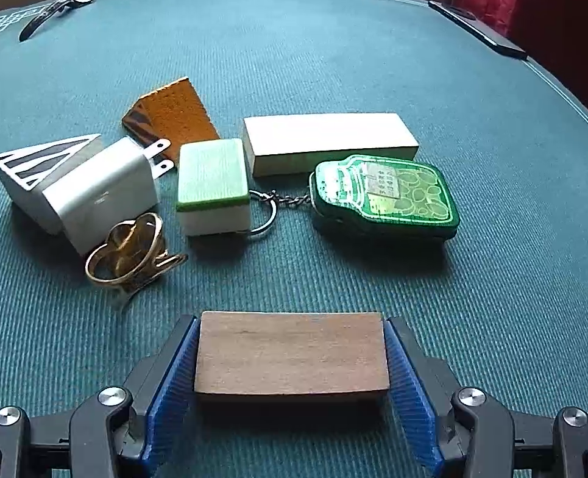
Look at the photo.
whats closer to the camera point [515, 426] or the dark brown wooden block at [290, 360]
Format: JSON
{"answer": "point [515, 426]"}
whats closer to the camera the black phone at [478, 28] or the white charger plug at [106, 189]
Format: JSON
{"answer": "white charger plug"}
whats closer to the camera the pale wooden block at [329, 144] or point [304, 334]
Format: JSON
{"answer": "point [304, 334]"}
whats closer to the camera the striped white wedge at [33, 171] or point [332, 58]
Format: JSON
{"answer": "striped white wedge at [33, 171]"}
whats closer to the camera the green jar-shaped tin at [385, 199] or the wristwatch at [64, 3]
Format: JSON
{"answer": "green jar-shaped tin"}
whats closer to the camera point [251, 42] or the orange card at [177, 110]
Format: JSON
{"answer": "orange card at [177, 110]"}
